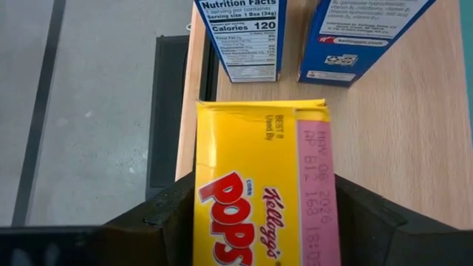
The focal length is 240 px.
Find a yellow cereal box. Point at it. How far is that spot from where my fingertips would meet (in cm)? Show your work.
Where the fingertips would meet: at (260, 177), depth ≈ 11.0 cm
Yellow cereal box: at (263, 193), depth ≈ 6.7 cm
Forward = object depth - fingertip depth = 6.7 - 11.0 = -4.3 cm
Right of the fingertips ≈ -0.3 cm
Down from the fingertips ≈ -0.3 cm
Distance = √(forward² + right² + down²) = √((-4.3)² + (-0.3)² + (-0.3)²) = 4.3 cm
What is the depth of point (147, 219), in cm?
6.1
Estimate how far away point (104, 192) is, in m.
1.14
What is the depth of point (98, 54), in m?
1.27
